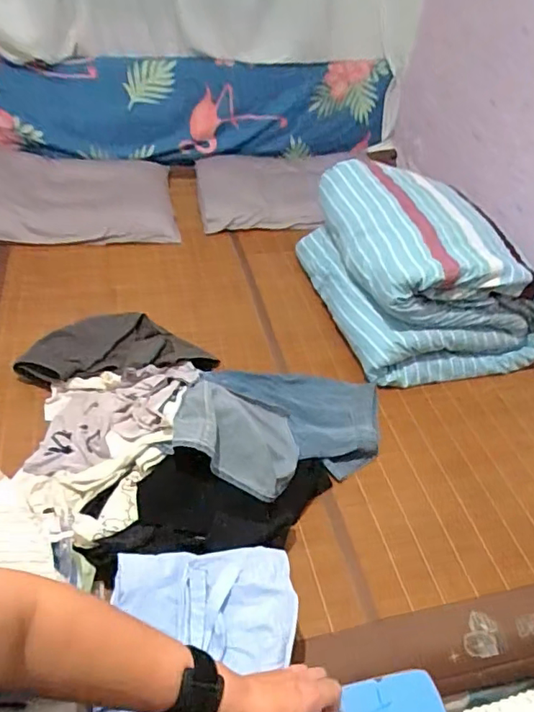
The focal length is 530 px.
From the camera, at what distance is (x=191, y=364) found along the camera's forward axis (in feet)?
4.285

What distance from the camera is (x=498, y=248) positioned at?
4.657 ft

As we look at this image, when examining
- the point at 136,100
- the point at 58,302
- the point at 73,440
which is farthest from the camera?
the point at 136,100

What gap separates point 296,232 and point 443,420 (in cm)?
96.7

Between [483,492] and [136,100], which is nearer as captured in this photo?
[483,492]

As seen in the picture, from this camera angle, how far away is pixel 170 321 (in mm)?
1644

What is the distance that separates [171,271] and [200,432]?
0.880 m

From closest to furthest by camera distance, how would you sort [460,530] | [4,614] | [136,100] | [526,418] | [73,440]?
[4,614], [460,530], [73,440], [526,418], [136,100]

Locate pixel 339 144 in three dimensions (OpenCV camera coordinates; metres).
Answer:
(0.309, -0.887, 2.341)

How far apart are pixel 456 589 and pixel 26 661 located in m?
0.850

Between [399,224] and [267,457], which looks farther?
[399,224]

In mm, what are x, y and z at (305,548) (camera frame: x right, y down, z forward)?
(77, 383, 1021)

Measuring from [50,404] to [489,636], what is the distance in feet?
3.463

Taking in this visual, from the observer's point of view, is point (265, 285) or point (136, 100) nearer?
point (265, 285)

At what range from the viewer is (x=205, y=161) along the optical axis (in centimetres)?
214.1

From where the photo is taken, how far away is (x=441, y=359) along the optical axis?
137.0cm

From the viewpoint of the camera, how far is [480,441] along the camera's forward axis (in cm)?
122.9

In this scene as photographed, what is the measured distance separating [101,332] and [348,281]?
2.236 ft

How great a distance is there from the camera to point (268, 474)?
3.495 feet

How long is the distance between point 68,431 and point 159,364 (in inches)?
10.72

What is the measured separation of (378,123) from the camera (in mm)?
2340

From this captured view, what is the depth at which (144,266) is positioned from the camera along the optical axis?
1.786 m

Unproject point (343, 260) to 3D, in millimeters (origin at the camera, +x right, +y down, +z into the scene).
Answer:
(212, -259, 1484)
